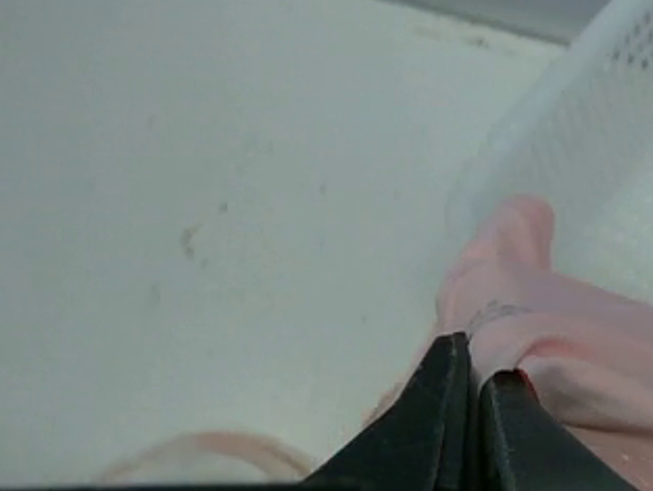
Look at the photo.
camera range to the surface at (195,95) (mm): 640
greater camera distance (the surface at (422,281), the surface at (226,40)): surface at (226,40)
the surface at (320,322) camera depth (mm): 526
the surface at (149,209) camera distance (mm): 602
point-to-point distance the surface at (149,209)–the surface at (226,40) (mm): 151
